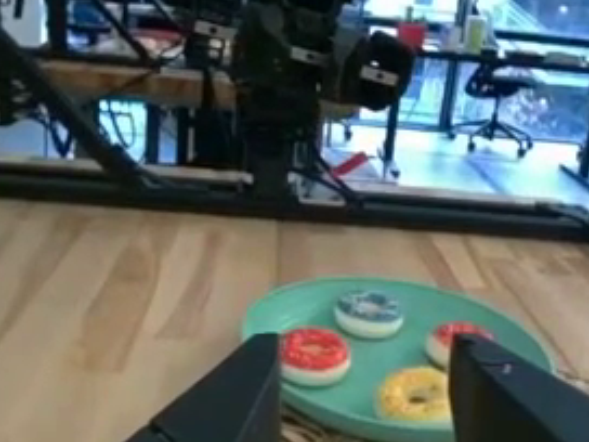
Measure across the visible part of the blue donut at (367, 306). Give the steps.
True size ~ 4.6 cm
Edge pixels: (336, 306), (399, 306)
Apparent size = 399 - 336 = 63 px
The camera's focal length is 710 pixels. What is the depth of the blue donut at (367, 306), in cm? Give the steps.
Depth = focal length * true size / apparent size = 710 * 4.6 / 63 = 51.8 cm
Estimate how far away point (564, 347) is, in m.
0.54
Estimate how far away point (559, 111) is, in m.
4.64
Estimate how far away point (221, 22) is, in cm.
56.9
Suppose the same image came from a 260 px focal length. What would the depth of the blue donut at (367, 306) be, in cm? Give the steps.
Depth = focal length * true size / apparent size = 260 * 4.6 / 63 = 19.0 cm
